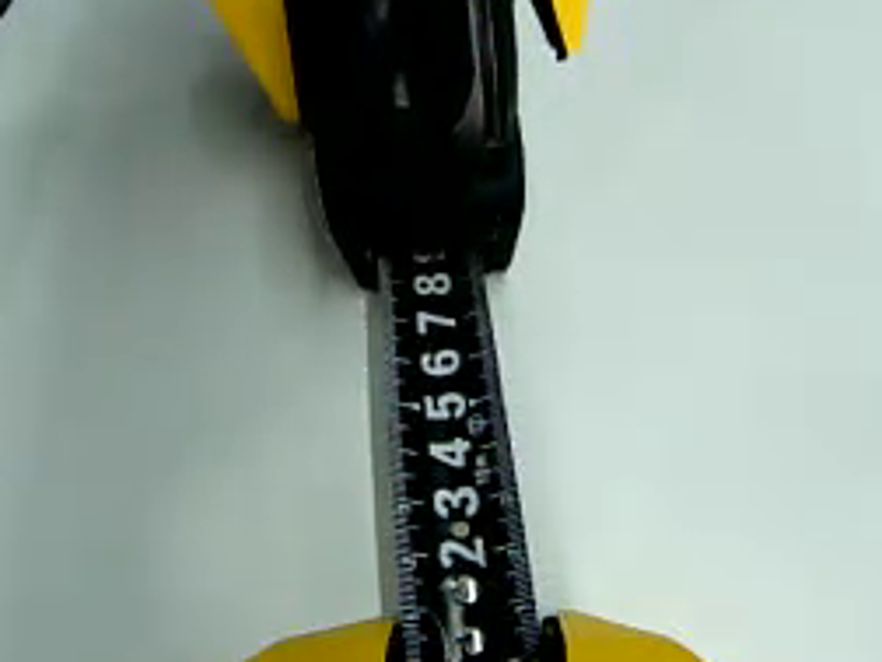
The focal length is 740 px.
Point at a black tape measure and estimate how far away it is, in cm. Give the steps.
Position in the image: (456, 516)
Endpoints: (393, 472), (511, 459)
Size in the image = √((511 - 393)² + (472 - 459)²) = 119 px
True size ≈ 2.2 cm
Distance = focal length × true size / size in the image = 740 × 2.2 / 119 = 13.7 cm
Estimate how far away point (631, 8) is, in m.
0.239
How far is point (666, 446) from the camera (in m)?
0.146
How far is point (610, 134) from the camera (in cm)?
20.2
